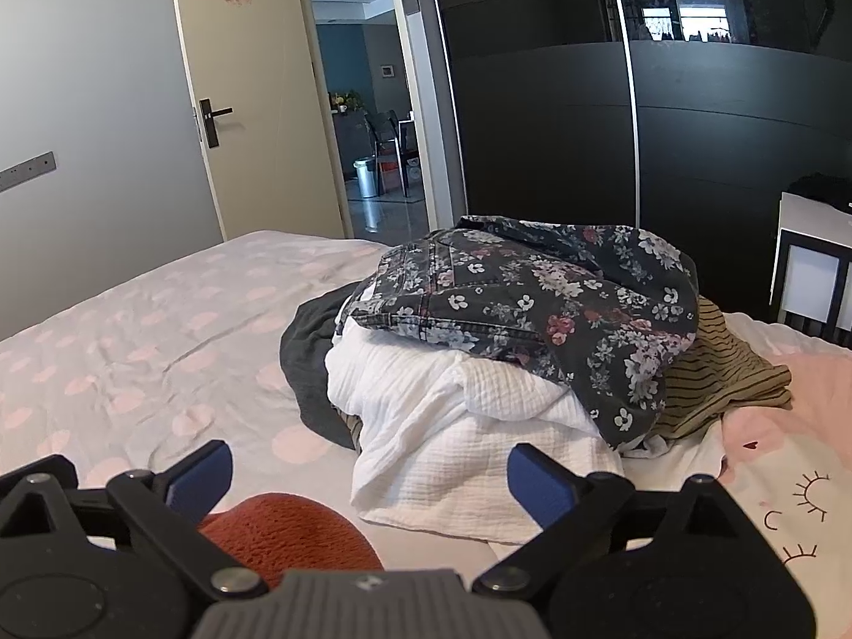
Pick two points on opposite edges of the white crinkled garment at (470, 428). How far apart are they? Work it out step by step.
Real size ≈ 18.0 cm
Endpoints: (441, 535), (490, 360)
Apparent size = sqrt((490 - 441)^2 + (535 - 360)^2) = 182 px
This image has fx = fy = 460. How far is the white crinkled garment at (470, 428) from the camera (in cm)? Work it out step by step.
Depth = focal length * real size / apparent size = 460 * 18.0 / 182 = 45.5 cm
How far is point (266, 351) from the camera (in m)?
0.758
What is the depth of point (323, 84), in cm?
236.5
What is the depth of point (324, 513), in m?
0.325
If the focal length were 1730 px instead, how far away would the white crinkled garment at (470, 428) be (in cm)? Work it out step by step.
Depth = focal length * real size / apparent size = 1730 * 18.0 / 182 = 171.1 cm
